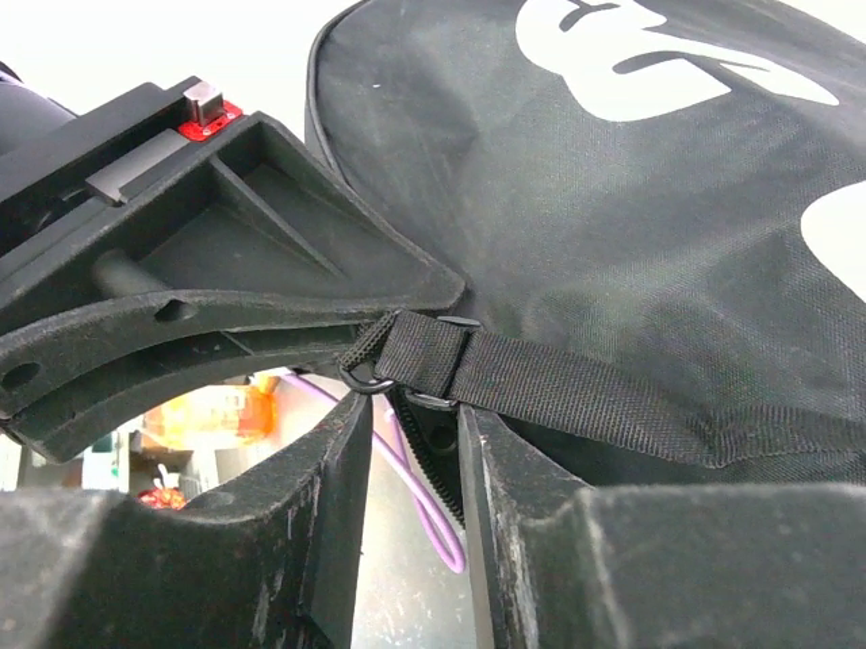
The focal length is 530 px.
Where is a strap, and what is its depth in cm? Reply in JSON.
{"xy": [531, 381], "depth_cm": 13.0}
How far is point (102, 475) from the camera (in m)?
1.809
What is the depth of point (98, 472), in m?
1.801
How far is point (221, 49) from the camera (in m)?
0.483
